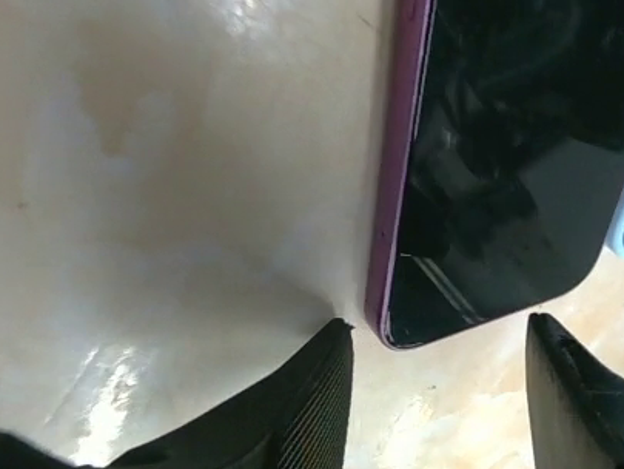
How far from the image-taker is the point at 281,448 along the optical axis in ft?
0.265

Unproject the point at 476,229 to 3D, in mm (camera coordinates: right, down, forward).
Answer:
(37, -1, 144)

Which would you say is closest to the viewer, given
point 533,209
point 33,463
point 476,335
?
point 33,463

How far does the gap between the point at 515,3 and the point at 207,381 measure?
0.095m

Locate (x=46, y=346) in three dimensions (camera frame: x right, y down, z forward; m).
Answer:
(-0.043, 0.019, 0.121)

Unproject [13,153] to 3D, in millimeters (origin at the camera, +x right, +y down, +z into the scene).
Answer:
(-40, -11, 101)

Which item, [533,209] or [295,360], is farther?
[533,209]

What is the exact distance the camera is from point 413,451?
7.84 inches

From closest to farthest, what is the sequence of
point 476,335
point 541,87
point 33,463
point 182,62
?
point 33,463 → point 182,62 → point 541,87 → point 476,335

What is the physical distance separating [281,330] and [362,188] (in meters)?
0.035

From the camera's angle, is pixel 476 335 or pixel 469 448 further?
pixel 469 448

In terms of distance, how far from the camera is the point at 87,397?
0.428 feet

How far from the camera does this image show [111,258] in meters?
0.117

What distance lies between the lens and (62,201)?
108 mm

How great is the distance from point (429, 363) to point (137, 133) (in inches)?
4.06

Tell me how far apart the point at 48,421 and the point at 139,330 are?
0.075 ft

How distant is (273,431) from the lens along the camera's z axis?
0.279 ft

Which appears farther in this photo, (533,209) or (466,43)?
(533,209)

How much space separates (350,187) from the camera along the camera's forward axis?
5.17 inches

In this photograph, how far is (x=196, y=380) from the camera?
141mm

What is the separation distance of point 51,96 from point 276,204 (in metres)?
0.041

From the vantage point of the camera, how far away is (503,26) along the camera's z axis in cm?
11.6

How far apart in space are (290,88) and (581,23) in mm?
59
